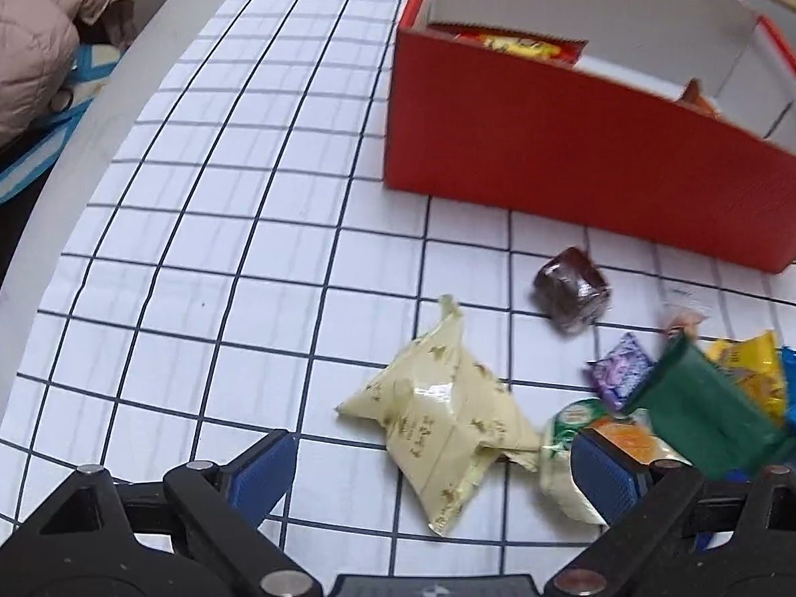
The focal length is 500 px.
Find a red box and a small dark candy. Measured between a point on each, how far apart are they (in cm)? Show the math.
Red box: pixel (593, 141), depth ~ 22.7 cm
Small dark candy: pixel (571, 289), depth ~ 24.0 cm
Offset across the image ~ 7.4 cm
Depth offset = 24.0 - 22.7 = 1.3 cm
Distance = sqrt(offset across the image**2 + depth offset**2) = sqrt(7.4**2 + 1.3**2) = 7.5 cm
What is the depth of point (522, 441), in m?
0.202
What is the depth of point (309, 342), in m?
0.235
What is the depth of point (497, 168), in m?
0.258
